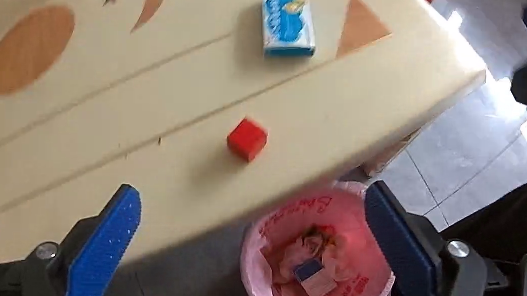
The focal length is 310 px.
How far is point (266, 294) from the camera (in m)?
0.45
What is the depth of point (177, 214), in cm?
29.1
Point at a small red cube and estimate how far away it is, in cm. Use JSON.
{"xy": [246, 139], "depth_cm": 29.7}
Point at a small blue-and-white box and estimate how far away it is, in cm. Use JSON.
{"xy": [313, 277], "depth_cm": 55.6}
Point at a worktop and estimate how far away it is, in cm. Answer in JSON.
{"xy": [180, 63], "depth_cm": 38.3}
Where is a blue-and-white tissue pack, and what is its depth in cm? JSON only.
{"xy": [288, 24], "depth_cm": 37.8}
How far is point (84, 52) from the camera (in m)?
0.40
